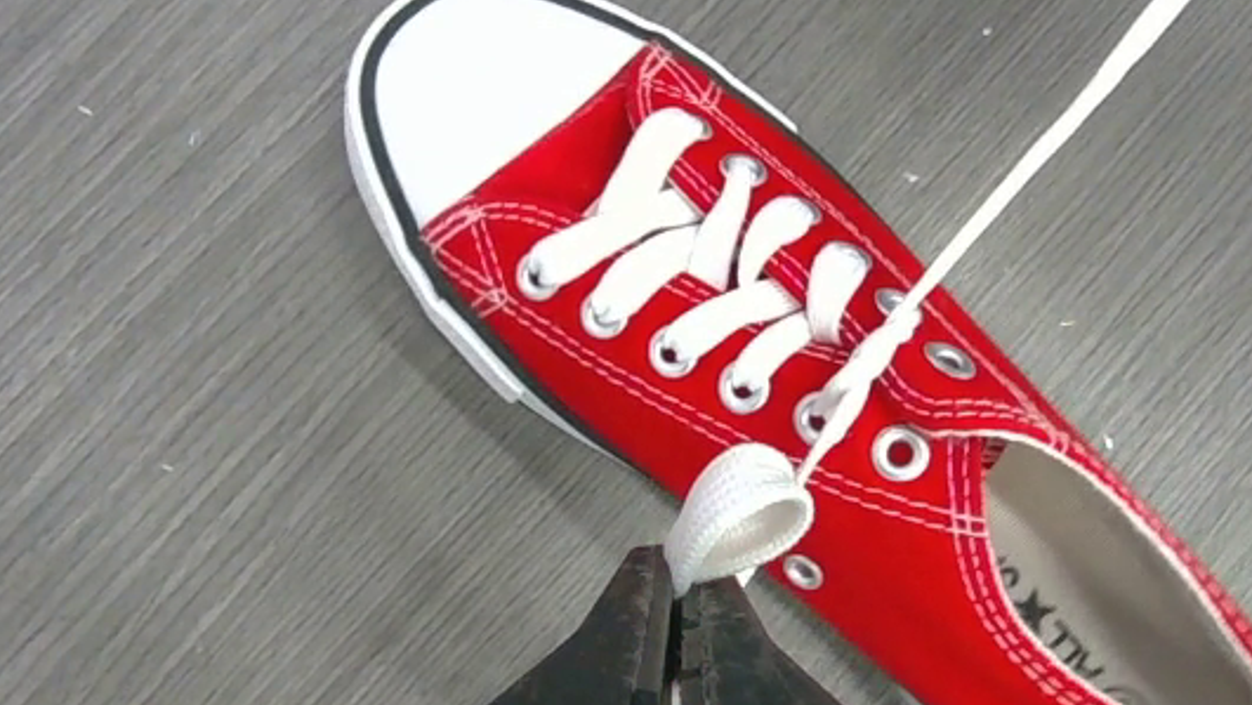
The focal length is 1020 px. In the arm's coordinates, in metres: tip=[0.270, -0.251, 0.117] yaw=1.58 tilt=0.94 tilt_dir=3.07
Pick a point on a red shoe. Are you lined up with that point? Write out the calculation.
Red shoe: pixel (595, 185)
Going straight down, the gripper lands at: (626, 545)
Offset right in the picture ≈ -0.009 m
Offset up in the picture ≈ 0.076 m
Picture right, in the arm's axes = (cos(yaw), sin(yaw)) = (cos(1.58), sin(1.58)) = (-0.009, 1.000)
Picture up, in the arm's axes = (-sin(yaw), cos(yaw)) = (-1.000, -0.009)
Move = offset right × picture right + offset up × picture up = -0.009 × (-0.009, 1.000) + 0.076 × (-1.000, -0.009) = (-0.076, -0.010) m
Target = tip + move = (0.270, -0.251) + (-0.076, -0.010) = (0.194, -0.261) m
Length of the move = √((-0.076)² + (-0.010)²) = 0.077 m
Lined up (within 0.02 m)? 0.077 ≥ 0.02, so no
